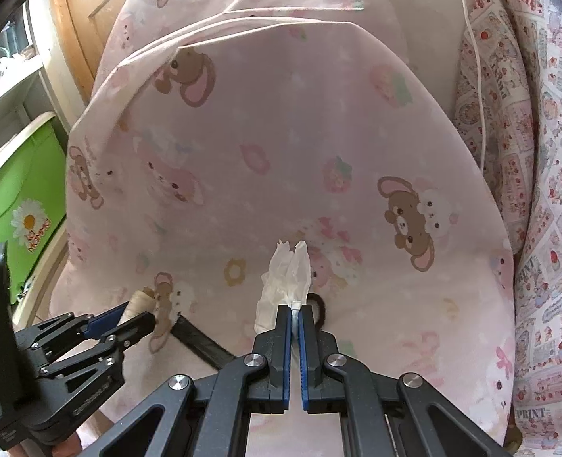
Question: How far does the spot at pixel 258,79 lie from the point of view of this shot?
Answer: Estimated at 5.1 in.

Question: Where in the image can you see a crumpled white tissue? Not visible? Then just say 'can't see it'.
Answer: 288,278

